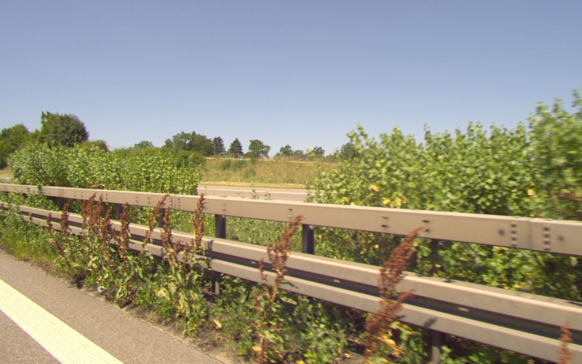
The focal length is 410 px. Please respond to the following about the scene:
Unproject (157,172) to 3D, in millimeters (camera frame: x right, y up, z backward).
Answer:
(-2929, 220, -9139)

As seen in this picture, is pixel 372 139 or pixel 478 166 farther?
pixel 478 166

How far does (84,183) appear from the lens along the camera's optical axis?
763cm

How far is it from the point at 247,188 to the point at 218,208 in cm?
127

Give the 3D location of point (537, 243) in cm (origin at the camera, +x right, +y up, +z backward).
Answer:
(144, -35, -233)

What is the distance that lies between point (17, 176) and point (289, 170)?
2821 centimetres

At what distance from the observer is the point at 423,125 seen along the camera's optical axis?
14.1 feet

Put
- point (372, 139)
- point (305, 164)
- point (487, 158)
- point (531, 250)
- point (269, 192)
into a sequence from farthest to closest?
point (305, 164) → point (269, 192) → point (487, 158) → point (372, 139) → point (531, 250)

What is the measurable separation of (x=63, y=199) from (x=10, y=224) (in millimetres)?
2895

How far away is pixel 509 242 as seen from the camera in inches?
96.6

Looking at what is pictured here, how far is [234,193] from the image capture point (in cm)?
649

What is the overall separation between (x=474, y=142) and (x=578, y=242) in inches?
91.9

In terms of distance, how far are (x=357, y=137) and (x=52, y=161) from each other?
7294mm

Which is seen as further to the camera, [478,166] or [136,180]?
[136,180]

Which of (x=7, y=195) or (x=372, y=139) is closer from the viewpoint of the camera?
(x=372, y=139)

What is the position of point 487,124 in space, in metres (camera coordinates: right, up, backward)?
(2.05, 0.58, -4.12)

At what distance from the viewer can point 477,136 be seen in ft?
14.3

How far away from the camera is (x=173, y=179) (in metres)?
8.48

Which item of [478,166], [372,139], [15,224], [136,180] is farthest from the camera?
[15,224]

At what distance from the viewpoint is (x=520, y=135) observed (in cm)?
422

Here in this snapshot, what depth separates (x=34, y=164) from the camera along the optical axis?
902 cm

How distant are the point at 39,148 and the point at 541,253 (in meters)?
9.79

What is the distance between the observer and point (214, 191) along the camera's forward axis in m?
7.78
